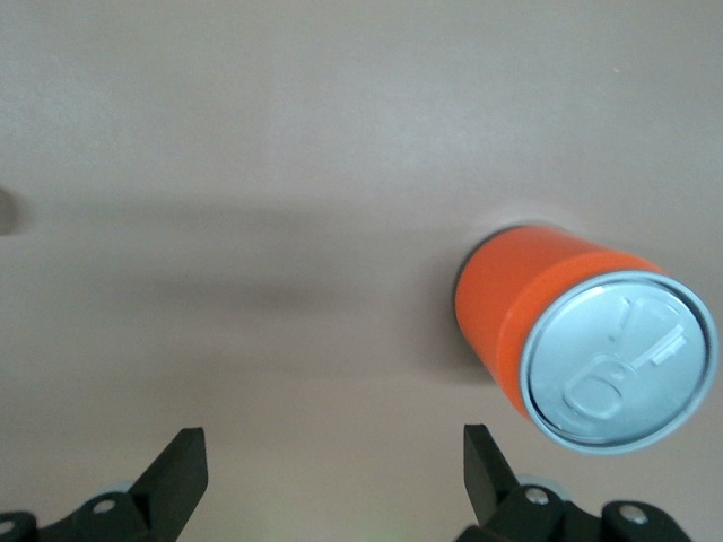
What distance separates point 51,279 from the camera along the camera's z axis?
534 millimetres

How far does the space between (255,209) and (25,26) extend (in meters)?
0.304

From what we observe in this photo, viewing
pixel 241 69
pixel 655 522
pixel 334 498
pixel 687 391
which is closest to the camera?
pixel 655 522

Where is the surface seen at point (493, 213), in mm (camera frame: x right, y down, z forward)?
(156, -71, 528)

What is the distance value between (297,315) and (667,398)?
393 mm

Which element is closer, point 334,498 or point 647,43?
point 647,43

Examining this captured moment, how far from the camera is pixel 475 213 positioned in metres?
0.527

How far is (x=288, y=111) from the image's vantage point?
1.616ft

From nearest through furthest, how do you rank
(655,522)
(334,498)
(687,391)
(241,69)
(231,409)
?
(655,522) → (687,391) → (241,69) → (231,409) → (334,498)

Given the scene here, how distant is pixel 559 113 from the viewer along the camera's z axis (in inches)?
19.67

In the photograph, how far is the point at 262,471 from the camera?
0.611m

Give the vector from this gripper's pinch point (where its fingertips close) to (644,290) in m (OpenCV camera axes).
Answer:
(0.234, -0.045, 0.181)

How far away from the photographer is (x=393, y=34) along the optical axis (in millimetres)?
475

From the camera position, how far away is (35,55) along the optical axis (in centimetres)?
47.1

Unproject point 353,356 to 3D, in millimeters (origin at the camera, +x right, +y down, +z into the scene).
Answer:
(-15, 109, 570)

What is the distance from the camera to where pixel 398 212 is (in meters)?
0.524

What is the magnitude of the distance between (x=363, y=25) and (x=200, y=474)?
470 mm

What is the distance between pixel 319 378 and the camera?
0.577 meters

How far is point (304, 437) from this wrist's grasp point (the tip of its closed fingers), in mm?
471

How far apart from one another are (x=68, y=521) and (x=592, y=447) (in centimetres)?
39.4

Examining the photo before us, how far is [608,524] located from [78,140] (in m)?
0.588

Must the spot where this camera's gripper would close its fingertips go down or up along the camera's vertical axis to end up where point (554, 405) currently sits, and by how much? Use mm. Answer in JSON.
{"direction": "down", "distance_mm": 54}

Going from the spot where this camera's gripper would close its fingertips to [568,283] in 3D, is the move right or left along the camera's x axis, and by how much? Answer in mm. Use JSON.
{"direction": "right", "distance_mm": 177}

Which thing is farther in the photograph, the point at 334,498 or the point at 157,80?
the point at 334,498

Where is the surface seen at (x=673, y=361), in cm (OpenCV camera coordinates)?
(25.9, 7.5, 36.2)

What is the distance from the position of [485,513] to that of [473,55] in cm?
48.0

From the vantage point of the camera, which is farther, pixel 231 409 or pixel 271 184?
pixel 231 409
